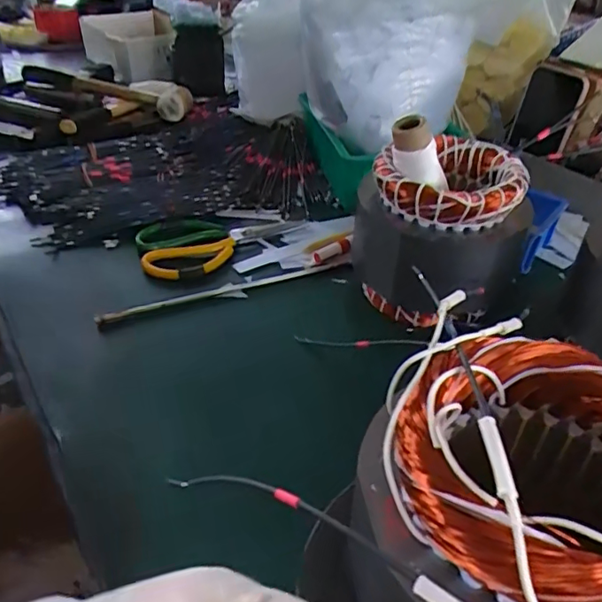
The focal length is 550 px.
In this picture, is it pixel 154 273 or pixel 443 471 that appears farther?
pixel 154 273

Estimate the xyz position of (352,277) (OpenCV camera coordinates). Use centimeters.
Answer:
(5.3, -2.4, 56.5)

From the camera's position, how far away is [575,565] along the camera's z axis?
0.596 ft

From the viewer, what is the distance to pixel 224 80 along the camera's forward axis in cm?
98.3

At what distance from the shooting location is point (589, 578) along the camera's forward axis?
7.07 inches

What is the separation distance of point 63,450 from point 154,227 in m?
0.292

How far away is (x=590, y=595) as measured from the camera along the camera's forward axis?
17.9 cm

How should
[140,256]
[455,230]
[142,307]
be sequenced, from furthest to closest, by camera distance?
[140,256], [142,307], [455,230]

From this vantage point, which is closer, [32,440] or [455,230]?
[455,230]

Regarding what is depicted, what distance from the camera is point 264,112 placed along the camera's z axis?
87.6 cm

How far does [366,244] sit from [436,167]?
10.6 cm

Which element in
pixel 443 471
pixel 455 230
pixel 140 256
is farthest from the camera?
pixel 140 256

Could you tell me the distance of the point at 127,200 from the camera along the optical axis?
25.44 inches

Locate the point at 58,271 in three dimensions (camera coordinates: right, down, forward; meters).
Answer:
(-0.259, -0.032, 0.592)

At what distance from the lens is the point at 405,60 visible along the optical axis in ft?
2.189

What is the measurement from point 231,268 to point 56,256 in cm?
19.9

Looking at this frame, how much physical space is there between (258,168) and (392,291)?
1.012 ft

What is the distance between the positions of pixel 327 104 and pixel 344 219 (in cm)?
14.5

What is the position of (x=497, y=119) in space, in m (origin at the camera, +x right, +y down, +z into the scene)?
(0.288, -0.266, 0.813)

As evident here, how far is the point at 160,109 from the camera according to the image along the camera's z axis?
85.4cm

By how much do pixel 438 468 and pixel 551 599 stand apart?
5.5cm

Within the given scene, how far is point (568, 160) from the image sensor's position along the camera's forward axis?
671mm

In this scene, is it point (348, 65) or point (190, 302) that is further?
point (348, 65)
